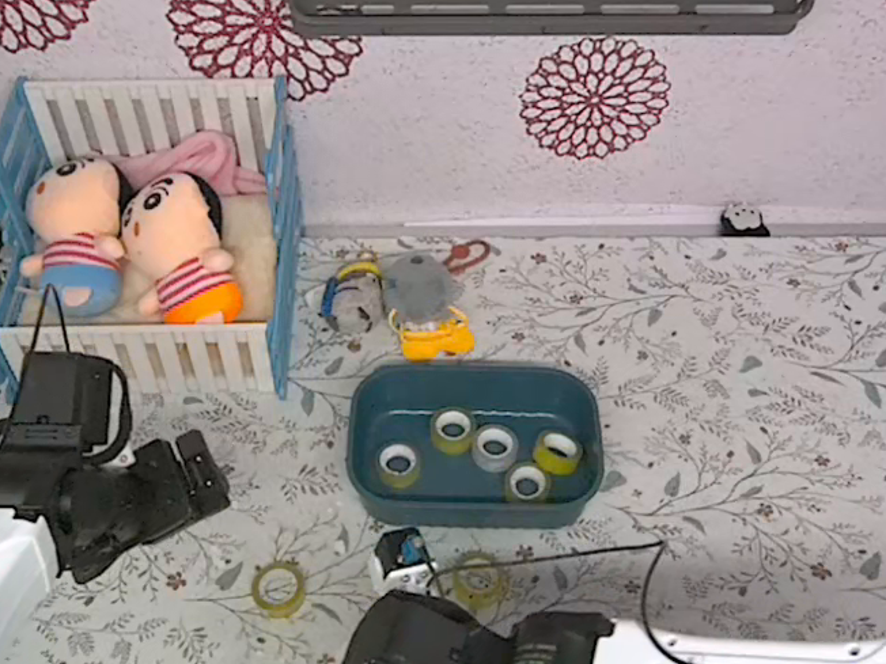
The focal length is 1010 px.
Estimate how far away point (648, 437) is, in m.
1.051
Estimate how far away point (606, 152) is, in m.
1.223
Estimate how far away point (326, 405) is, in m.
1.083
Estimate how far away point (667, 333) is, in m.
1.145
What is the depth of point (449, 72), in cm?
112.3
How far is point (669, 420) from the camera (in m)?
1.068
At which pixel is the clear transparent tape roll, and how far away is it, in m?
(496, 447), 1.035 m
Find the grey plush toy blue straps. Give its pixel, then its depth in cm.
(353, 296), 111.7 cm
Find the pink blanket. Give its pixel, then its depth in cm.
(214, 155), 112.4 cm
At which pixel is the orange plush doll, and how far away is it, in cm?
(173, 224), 104.7 cm
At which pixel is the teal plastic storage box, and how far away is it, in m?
(428, 446), 1.043 m
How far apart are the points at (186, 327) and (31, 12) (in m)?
0.368
